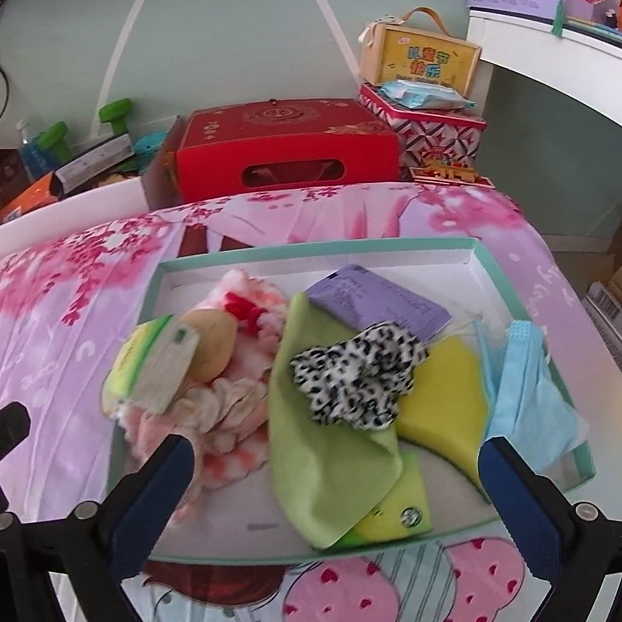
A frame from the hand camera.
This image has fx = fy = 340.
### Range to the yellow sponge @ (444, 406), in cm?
18.6

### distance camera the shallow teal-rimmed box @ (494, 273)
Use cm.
27.4

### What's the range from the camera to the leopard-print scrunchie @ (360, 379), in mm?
164

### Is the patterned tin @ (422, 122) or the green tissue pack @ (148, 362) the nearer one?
green tissue pack

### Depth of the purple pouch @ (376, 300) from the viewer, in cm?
24.4

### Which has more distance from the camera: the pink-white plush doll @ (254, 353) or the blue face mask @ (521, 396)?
pink-white plush doll

